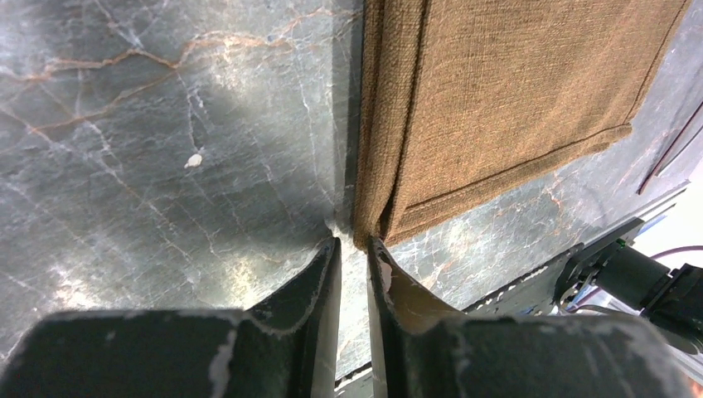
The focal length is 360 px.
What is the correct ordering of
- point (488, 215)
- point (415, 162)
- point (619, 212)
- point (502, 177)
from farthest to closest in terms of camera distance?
point (619, 212) → point (488, 215) → point (502, 177) → point (415, 162)

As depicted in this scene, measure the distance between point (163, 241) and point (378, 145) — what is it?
0.248ft

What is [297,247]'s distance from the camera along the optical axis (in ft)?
0.462

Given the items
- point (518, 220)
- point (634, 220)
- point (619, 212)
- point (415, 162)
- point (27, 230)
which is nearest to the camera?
point (27, 230)

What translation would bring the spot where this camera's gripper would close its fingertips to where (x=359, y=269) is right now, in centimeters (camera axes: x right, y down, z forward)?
(0.3, 1.4, 2.3)

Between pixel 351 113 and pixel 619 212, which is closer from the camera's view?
pixel 351 113

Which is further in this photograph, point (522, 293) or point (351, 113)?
point (522, 293)

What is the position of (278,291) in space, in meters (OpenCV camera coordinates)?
(-0.020, 0.023, 0.090)

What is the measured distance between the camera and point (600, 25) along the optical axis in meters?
0.177

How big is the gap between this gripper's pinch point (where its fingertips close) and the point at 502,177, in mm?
98

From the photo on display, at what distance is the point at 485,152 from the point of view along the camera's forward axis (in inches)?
6.96

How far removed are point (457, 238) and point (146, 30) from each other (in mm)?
182

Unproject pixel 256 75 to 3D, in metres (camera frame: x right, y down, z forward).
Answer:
(-0.028, -0.034, 0.098)

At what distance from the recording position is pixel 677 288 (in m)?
0.378

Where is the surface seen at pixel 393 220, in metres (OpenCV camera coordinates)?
(0.015, 0.008, 0.151)

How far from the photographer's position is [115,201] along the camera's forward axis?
9.3cm

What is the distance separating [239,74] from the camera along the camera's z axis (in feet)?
0.313

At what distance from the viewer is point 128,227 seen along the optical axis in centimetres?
9.9

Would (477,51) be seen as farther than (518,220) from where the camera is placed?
No

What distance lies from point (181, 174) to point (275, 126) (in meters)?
0.030

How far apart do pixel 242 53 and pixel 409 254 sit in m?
0.132

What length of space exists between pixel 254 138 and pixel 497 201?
16.5 cm

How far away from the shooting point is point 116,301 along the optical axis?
0.354 feet

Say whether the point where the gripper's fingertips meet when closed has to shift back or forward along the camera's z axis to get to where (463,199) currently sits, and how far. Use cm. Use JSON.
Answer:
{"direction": "forward", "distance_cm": 3.4}

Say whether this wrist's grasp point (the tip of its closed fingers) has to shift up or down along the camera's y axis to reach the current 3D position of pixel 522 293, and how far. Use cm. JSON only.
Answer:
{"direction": "down", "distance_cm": 7.3}

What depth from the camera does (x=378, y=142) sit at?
12.6 centimetres

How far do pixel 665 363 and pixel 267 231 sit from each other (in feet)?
0.374
